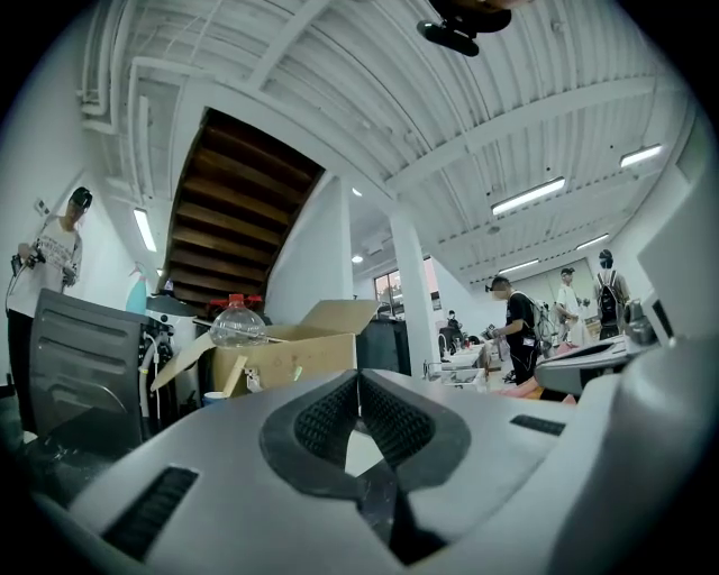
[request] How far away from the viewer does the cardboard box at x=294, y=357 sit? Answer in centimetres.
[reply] 55 centimeters.
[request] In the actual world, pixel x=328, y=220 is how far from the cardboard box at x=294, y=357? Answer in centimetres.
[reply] 128 centimeters.
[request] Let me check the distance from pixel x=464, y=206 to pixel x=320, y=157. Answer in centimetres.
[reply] 218 centimeters.
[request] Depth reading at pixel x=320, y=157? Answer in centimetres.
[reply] 129 centimeters.
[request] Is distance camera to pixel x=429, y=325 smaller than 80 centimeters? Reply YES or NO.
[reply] NO.
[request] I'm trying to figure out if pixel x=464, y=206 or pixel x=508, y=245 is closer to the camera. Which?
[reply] Pixel x=464, y=206.
